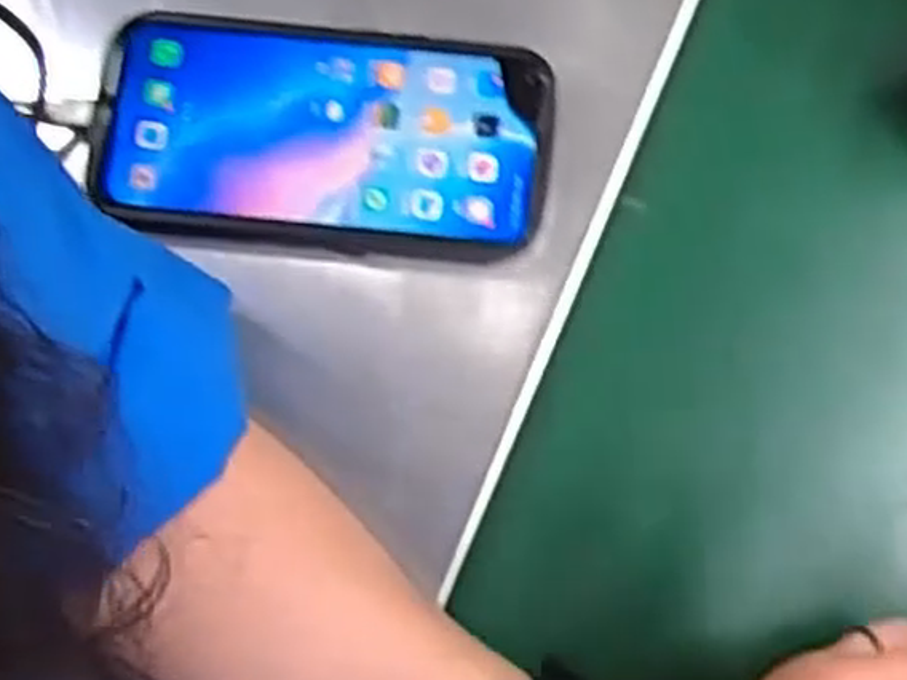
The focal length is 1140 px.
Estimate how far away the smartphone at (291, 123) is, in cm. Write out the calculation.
Edges: (92, 117), (549, 162)
Real size across the line of sight ≈ 16.7 cm
Size in the image = √((549 − 92)² + (162 − 117)²) = 459 px
Distance from the camera = focal length × real size ÷ size in the image = 1140 × 16.7 ÷ 459 = 41.5 cm
